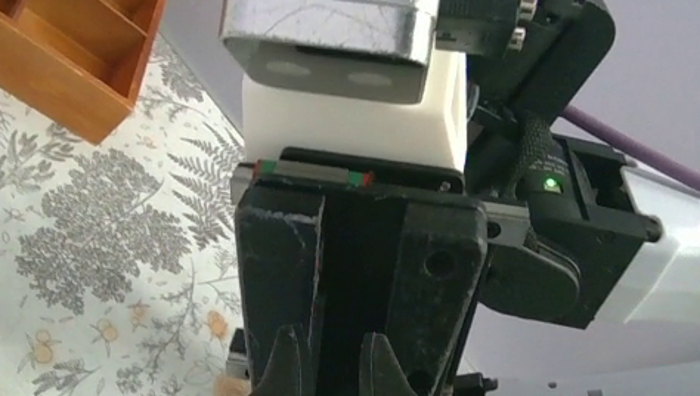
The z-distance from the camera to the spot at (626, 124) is 60.4 cm.
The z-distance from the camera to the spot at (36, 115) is 44.5 cm.
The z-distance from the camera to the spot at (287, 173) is 16.4 cm.
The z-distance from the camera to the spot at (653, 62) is 57.8 cm.
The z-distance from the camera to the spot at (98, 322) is 39.3 cm.
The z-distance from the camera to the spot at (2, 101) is 43.0 cm.
